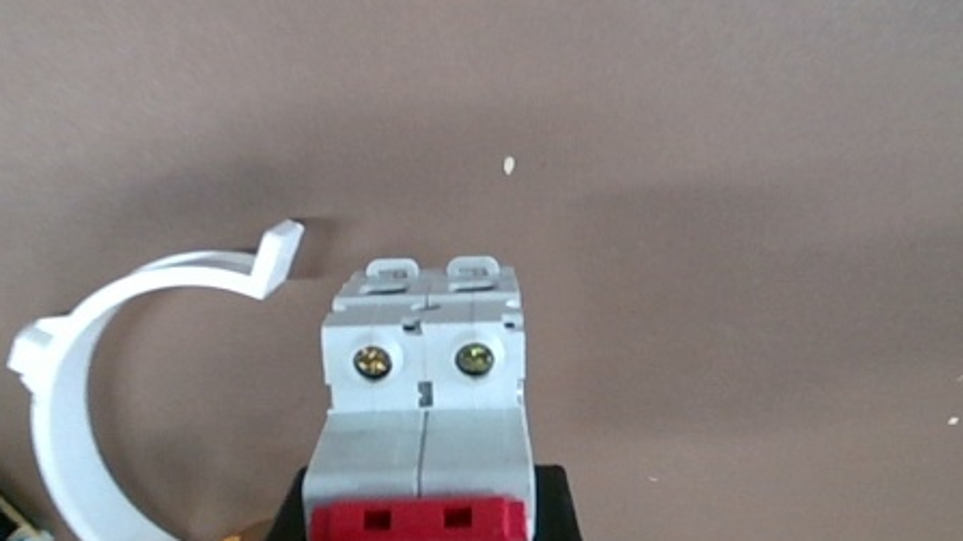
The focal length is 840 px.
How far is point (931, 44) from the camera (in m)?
0.236
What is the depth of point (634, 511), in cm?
27.7
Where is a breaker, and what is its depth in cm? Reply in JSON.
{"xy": [421, 509], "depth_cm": 12.8}
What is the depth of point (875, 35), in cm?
23.8
